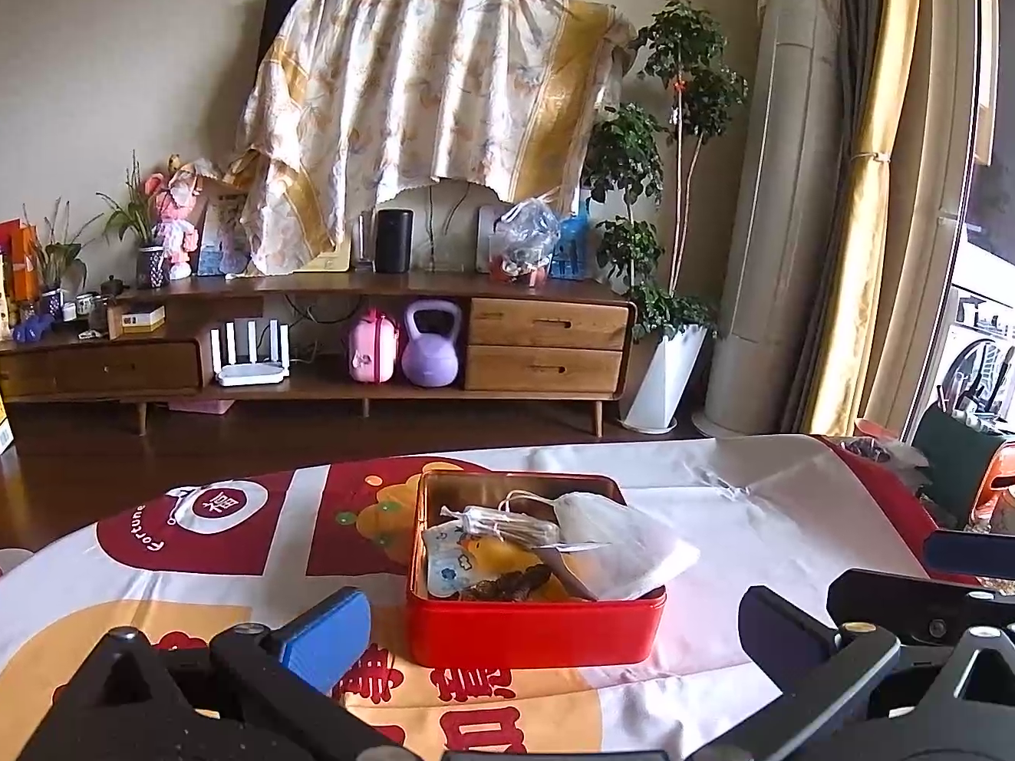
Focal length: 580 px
object length the purple kettlebell	0.9 feet.
true width of the purple kettlebell	0.5 feet.
the purple kettlebell z distance from camera	5.6 feet.
depth to the wooden sideboard	5.8 feet.
